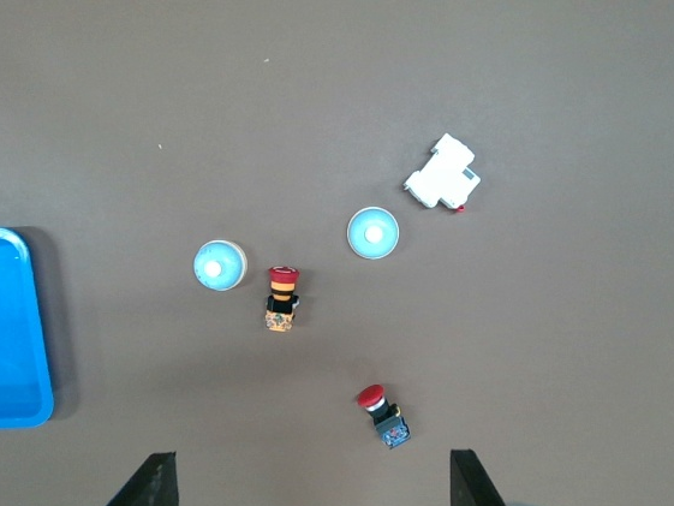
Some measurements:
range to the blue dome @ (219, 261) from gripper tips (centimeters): 42.5
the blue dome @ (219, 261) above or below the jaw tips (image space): above
